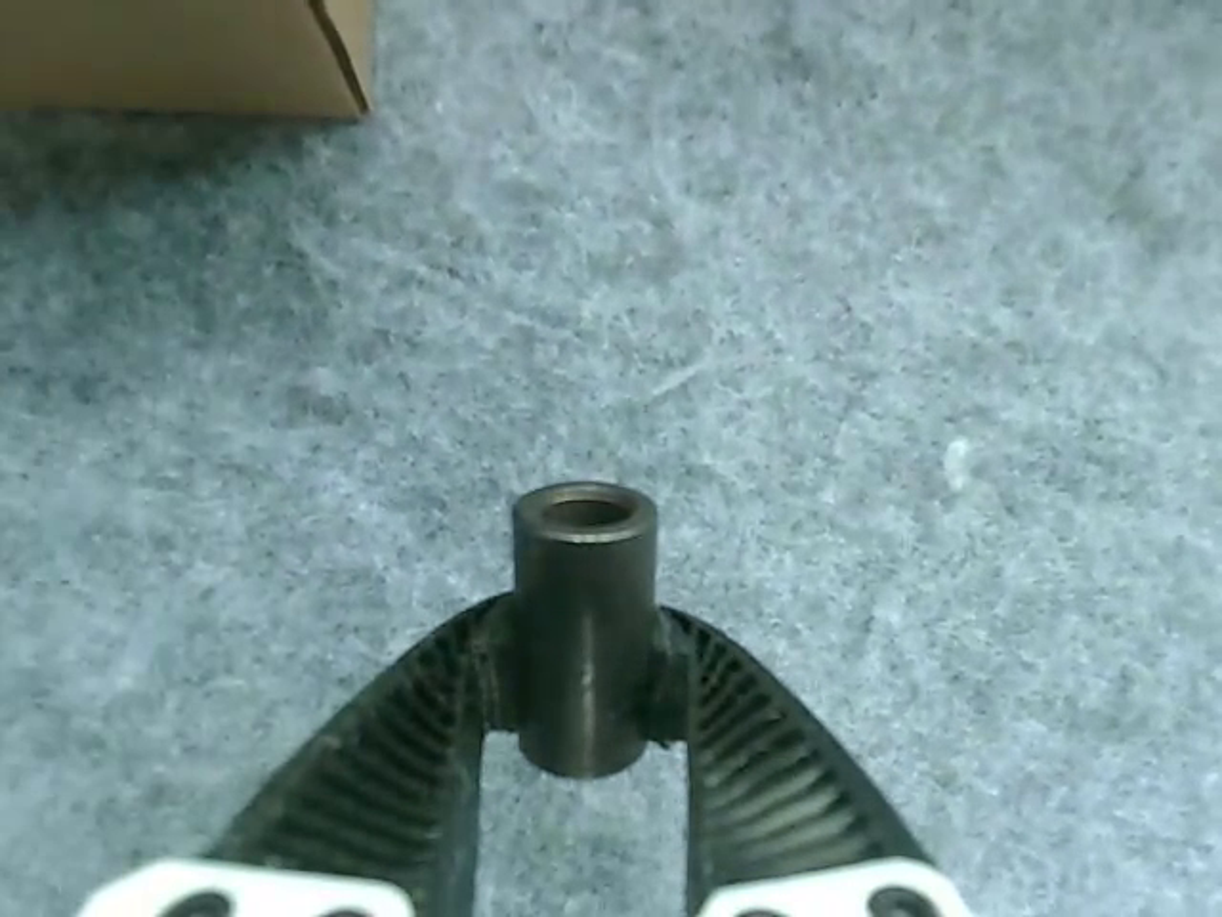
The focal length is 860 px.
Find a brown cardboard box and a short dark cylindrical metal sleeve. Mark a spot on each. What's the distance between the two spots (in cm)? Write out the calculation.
Brown cardboard box: pixel (146, 56), depth ≈ 12.9 cm
Short dark cylindrical metal sleeve: pixel (587, 616), depth ≈ 10.5 cm
Offset in the image plane ≈ 10.4 cm
Depth offset = 12.9 - 10.5 = 2.4 cm
Total distance = √(offset in the image plane² + depth offset²) = √(10.4² + 2.4²) = 10.7 cm
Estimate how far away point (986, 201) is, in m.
0.163
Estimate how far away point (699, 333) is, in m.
0.157
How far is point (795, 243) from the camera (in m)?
0.160
